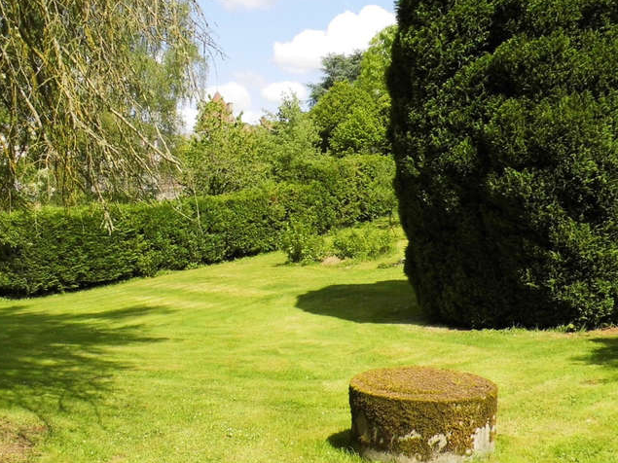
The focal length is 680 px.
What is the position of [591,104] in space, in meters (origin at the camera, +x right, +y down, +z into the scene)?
(3.17, -1.42, 7.87)

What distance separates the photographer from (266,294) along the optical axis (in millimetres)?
14223

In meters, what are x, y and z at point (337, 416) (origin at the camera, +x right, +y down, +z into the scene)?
(0.25, 1.67, 6.05)

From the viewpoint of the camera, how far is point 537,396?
6.25 m

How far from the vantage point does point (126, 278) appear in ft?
64.8

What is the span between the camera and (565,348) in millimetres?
7734

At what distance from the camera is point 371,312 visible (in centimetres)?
1099

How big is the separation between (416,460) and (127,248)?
52.4 feet

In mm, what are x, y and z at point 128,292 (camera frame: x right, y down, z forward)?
(-4680, 1582, 17263)

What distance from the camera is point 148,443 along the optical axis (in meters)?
5.51

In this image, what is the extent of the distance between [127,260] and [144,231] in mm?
997

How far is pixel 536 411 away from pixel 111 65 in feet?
15.1

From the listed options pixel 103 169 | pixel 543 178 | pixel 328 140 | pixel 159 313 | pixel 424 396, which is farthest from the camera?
pixel 328 140

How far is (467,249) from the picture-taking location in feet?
29.3

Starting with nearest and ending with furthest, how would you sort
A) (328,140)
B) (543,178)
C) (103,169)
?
(103,169) < (543,178) < (328,140)

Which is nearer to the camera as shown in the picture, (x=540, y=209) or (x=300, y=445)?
(x=300, y=445)

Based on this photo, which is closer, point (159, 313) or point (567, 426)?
point (567, 426)

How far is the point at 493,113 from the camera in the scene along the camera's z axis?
836 centimetres

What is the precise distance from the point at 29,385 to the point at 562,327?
6.40 meters

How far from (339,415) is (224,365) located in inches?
106

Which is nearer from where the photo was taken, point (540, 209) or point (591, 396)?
point (591, 396)

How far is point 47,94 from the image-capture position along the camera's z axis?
19.1 ft

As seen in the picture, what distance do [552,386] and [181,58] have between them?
455cm
